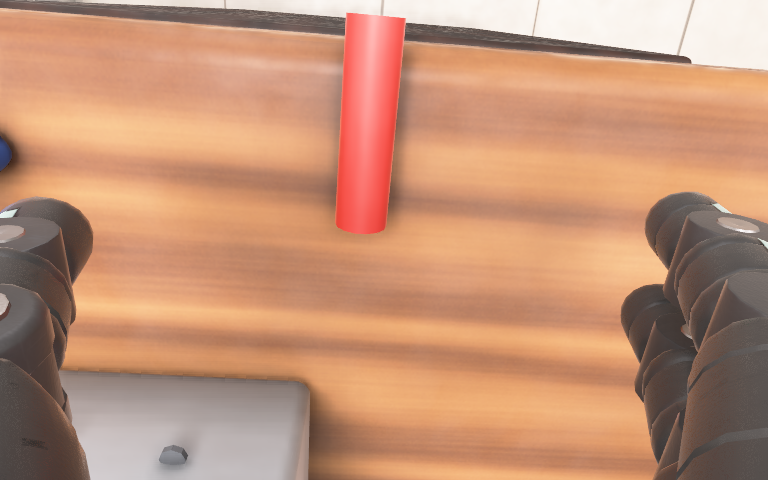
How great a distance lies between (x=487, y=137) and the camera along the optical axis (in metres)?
0.238

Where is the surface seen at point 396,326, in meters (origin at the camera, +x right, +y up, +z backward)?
(0.007, -0.047, -0.279)

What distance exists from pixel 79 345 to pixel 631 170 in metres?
0.299

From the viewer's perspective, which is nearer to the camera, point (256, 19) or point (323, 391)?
point (323, 391)

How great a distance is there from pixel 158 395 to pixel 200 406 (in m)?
0.025

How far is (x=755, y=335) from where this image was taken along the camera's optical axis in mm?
77

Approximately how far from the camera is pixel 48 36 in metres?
0.219

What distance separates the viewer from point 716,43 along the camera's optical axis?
3.376 ft

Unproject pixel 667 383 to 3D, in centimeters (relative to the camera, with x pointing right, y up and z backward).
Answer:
(6.6, -3.3, -12.0)

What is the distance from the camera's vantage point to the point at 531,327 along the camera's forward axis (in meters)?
0.281

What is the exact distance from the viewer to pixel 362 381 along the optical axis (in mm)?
293

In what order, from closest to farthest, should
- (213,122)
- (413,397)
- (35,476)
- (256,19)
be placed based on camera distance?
(35,476), (213,122), (413,397), (256,19)

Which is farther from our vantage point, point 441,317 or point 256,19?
point 256,19

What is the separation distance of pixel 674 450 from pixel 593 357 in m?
0.200

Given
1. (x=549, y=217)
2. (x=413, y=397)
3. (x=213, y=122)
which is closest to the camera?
(x=213, y=122)

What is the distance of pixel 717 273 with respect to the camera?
10.3 cm

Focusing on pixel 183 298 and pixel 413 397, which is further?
pixel 413 397

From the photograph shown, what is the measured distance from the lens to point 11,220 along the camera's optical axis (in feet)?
0.416

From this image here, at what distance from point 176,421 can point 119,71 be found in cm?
16.6

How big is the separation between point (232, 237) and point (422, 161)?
0.101 meters

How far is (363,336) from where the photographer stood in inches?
11.05

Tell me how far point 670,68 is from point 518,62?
0.072 metres

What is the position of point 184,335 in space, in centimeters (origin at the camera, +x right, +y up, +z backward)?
(-10.8, -5.2, -27.8)
